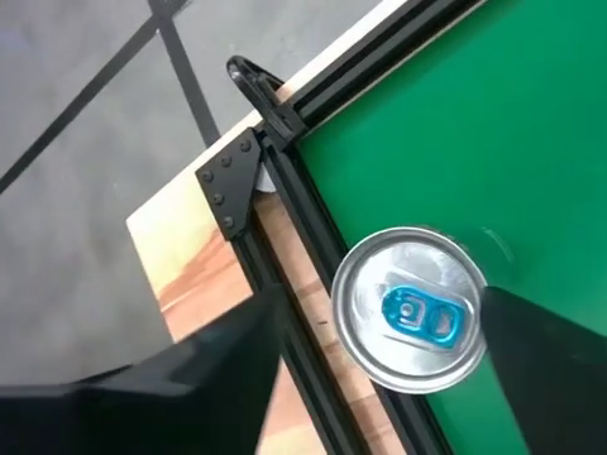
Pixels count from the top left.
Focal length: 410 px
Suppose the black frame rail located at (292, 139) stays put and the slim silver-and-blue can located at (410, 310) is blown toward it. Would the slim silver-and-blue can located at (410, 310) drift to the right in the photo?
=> no
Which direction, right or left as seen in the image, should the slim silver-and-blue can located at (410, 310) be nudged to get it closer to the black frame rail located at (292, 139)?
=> left
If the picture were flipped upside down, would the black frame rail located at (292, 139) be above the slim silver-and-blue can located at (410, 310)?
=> no
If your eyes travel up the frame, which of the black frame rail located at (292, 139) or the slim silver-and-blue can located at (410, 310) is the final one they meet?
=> the black frame rail
